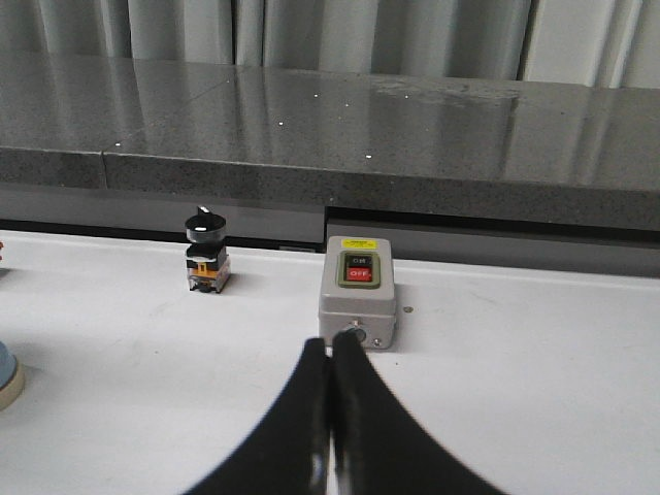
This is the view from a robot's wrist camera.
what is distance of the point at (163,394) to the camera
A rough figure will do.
14 inches
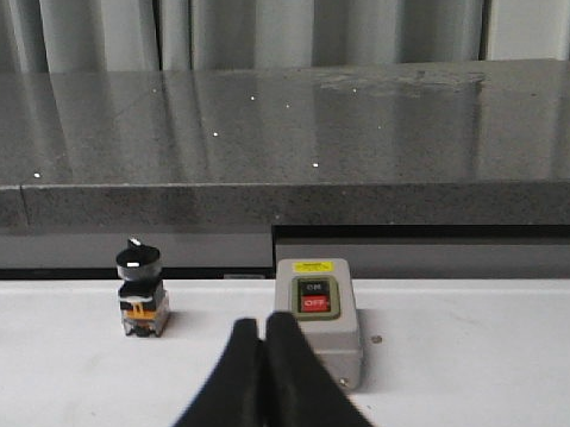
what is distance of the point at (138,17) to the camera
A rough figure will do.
41 inches
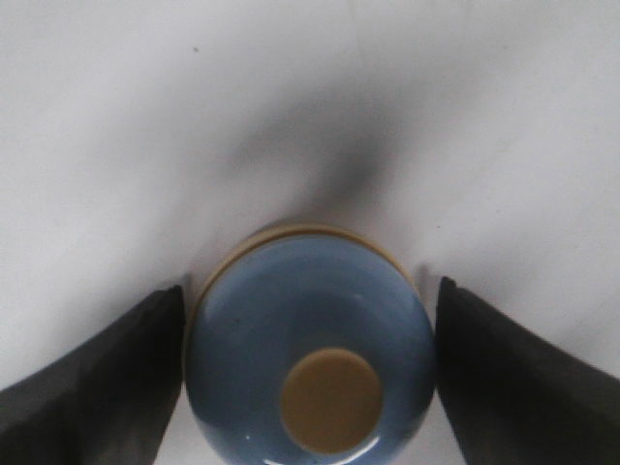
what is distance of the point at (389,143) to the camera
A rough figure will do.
5 inches
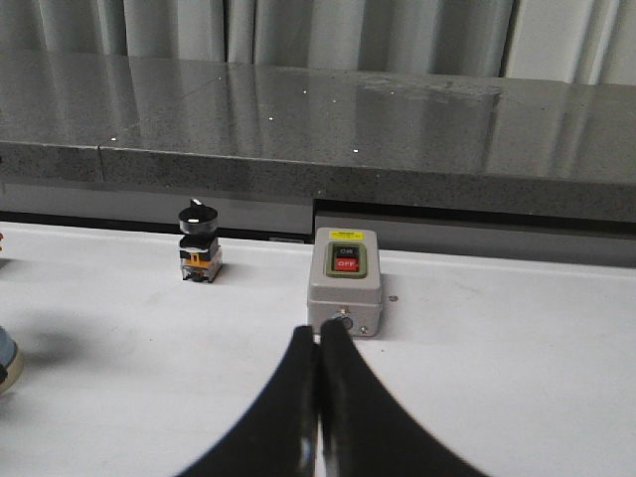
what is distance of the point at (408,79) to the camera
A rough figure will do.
38 inches
